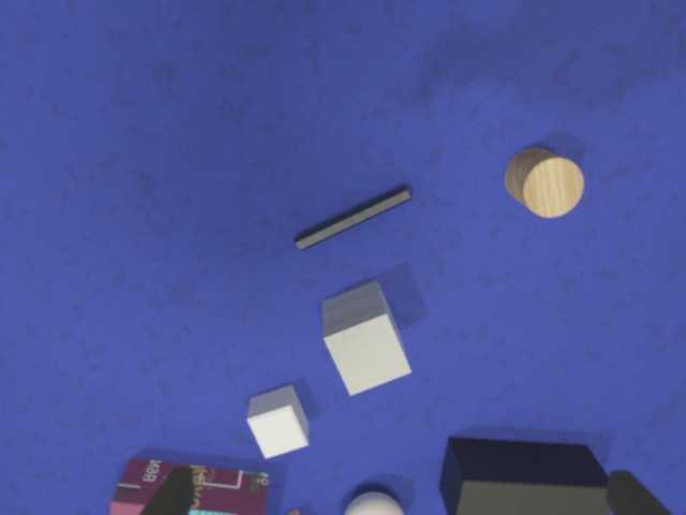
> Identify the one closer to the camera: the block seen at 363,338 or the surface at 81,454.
The block seen at 363,338.
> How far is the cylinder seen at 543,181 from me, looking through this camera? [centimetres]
Around 28.4 centimetres.
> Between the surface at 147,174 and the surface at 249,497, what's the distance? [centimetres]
Around 19.9 centimetres.
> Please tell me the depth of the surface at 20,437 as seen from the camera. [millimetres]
Around 354 millimetres.
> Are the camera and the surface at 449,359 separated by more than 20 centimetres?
Yep.
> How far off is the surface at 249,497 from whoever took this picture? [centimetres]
Around 34.9 centimetres.
